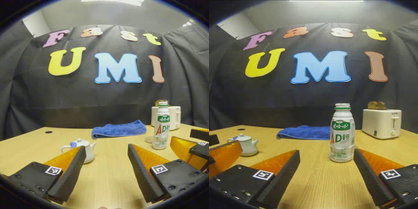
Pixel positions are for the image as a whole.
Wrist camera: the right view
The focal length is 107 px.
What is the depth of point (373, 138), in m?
0.45
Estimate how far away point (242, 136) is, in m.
0.28
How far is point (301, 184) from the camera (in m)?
0.17
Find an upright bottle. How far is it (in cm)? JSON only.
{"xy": [342, 134], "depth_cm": 25.6}
